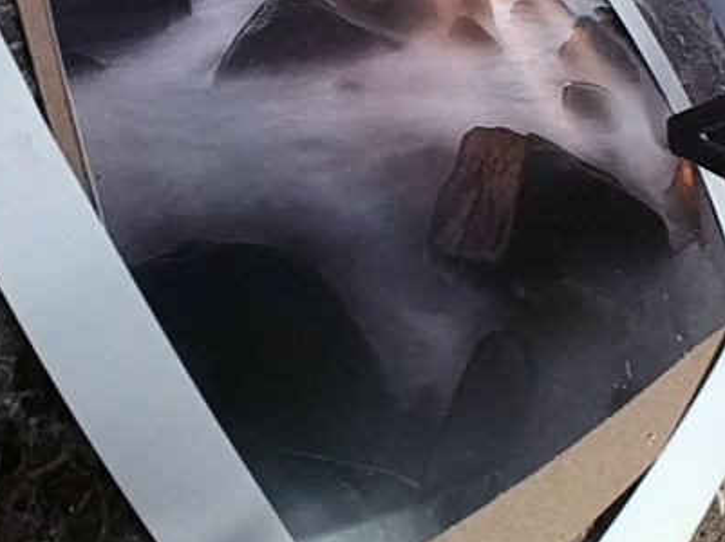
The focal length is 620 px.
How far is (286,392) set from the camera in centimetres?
13.8

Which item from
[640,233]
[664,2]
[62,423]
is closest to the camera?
[62,423]

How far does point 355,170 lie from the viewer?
0.534 feet

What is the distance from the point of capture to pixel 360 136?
0.17 m

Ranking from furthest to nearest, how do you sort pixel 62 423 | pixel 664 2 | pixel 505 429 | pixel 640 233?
pixel 664 2
pixel 640 233
pixel 505 429
pixel 62 423

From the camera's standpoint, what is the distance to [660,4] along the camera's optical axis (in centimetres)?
32.3

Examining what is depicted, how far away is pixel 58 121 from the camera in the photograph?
0.12 metres

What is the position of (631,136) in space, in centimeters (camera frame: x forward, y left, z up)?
(24.8, -11.7, 5.8)

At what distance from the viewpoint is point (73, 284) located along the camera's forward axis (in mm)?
118

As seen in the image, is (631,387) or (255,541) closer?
(255,541)

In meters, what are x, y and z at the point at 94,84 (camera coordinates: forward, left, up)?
(0.128, 0.060, 0.044)

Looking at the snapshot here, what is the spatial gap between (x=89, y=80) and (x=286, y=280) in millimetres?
66

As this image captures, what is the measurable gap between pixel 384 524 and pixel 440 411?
3.4 centimetres

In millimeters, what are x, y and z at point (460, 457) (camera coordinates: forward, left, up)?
(161, -27, -50)

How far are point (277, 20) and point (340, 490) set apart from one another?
0.12 m

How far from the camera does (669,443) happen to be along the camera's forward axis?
0.22m

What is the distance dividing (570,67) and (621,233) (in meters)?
0.07

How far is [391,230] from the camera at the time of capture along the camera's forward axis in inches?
6.47

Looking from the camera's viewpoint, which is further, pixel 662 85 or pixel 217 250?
pixel 662 85

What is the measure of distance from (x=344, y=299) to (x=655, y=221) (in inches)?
6.29

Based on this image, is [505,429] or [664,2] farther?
[664,2]

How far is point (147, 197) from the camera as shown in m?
0.13

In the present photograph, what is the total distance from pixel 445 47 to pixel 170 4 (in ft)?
0.30
